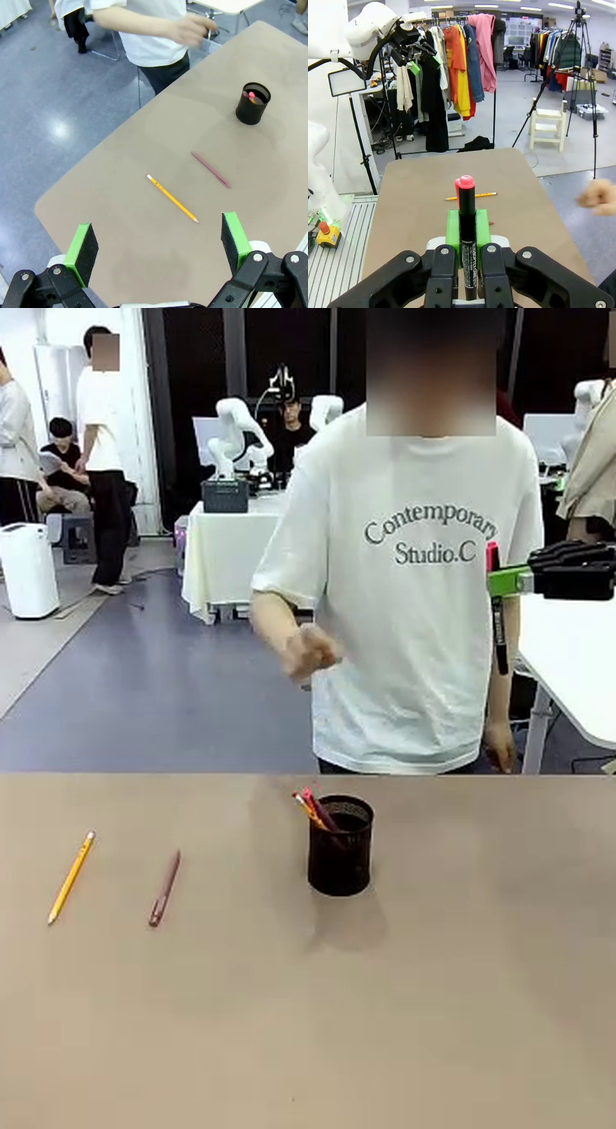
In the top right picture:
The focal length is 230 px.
1. What depth does the camera see the red cap at [465, 182] at?
0.12 meters
2. What depth does the camera see the point at [564, 81] at?
4.27 meters
3. What depth does the camera see the point at [563, 116] at?
2.64 meters
4. What depth does the camera see the point at [431, 11] at?
5.58 meters
5. What depth does the camera see the point at [478, 247] at?
0.11 meters
6. What depth does the camera see the point at [428, 118] at?
2.01 meters
